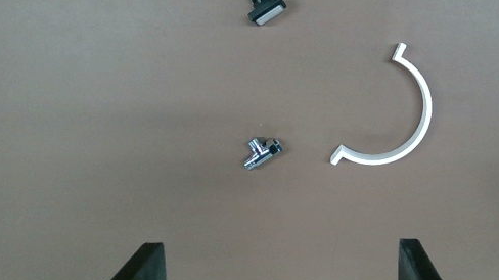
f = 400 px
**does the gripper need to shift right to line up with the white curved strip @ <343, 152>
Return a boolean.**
true

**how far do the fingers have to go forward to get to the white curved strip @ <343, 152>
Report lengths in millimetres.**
397mm

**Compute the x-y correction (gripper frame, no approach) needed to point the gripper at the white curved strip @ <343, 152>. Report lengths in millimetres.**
right by 58mm / down by 47mm

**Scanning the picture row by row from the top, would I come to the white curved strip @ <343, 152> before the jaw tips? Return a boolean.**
true

